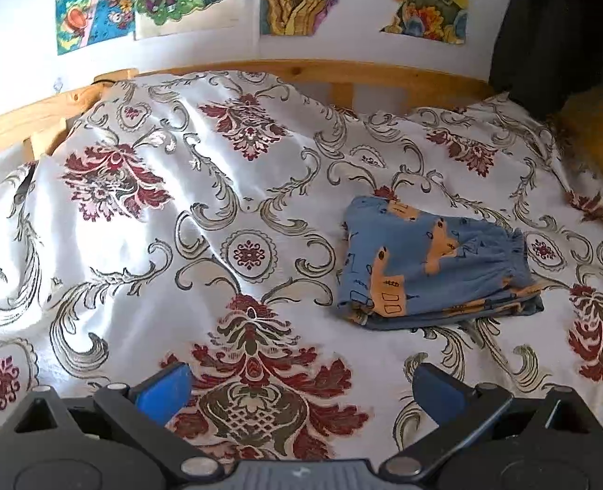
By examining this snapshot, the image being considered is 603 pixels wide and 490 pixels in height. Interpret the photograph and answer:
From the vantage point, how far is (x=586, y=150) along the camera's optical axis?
1.853 ft

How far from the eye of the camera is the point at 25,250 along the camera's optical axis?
24.2 cm

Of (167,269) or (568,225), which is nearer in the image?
(167,269)

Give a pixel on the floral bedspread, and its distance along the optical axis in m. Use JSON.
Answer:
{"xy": [158, 237], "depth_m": 0.356}

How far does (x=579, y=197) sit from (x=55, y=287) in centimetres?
71.0

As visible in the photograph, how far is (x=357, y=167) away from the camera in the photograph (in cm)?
50.6

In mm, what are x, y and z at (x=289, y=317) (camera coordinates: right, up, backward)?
(-11, -64, -303)

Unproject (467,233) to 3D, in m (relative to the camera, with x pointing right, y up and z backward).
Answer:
(0.194, 0.017, -0.375)

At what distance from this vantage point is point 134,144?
455 mm

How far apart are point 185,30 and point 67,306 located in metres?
0.744

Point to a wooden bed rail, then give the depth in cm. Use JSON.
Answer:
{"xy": [346, 73], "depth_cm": 73.4}

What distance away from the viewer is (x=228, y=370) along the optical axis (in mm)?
249

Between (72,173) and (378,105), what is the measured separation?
0.679m

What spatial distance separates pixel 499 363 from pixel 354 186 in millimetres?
325

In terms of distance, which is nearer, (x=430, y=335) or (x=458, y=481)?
(x=458, y=481)

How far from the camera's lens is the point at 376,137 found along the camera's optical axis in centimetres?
55.2

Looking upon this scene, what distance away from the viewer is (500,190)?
51.1 cm

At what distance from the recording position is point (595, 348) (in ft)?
0.806

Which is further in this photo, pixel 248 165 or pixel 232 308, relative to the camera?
pixel 248 165
